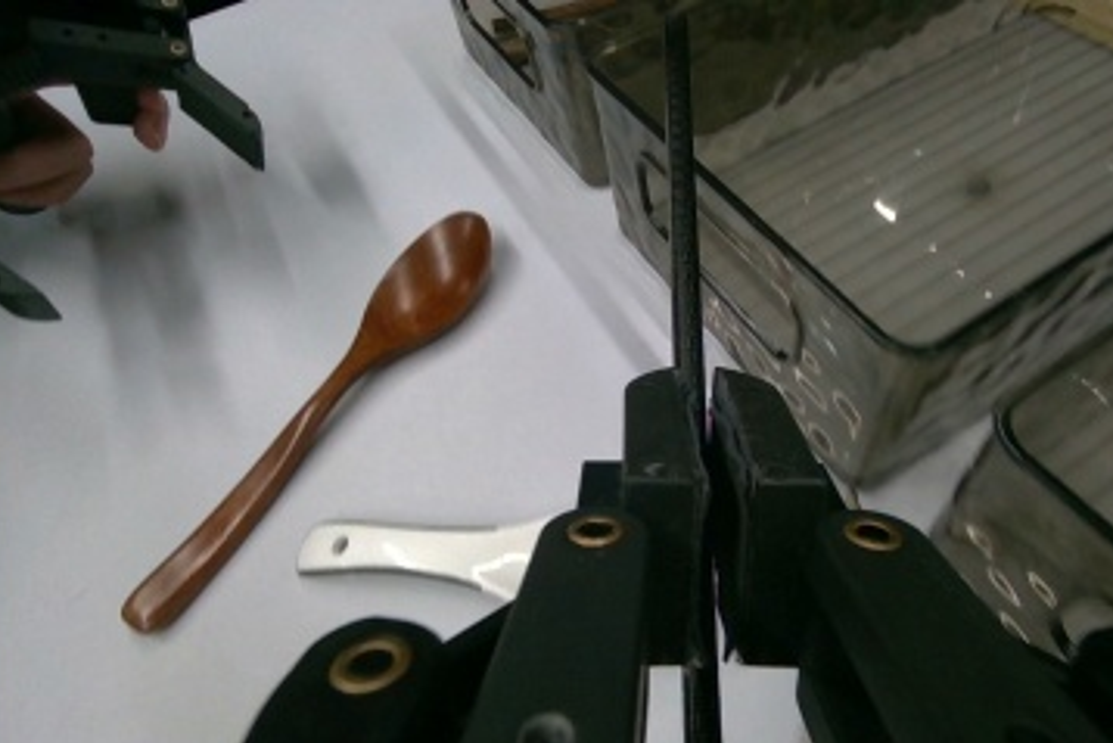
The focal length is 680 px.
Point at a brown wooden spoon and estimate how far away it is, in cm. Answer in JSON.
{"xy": [433, 281], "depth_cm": 26.0}
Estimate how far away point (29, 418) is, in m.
0.270
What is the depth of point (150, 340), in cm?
28.6
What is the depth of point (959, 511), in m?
0.164
